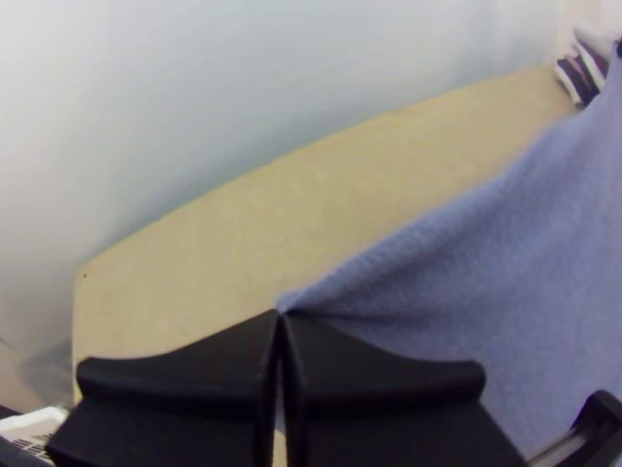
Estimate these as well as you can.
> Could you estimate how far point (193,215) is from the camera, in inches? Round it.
Looks like 15 in.
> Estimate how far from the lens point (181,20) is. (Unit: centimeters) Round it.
Somewhere near 26 cm.
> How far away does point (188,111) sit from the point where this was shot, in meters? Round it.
It's 0.35 m away.
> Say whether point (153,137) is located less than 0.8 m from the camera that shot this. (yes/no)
yes
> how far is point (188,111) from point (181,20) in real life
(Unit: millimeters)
My estimate is 127 mm.
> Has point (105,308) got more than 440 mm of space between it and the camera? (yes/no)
no
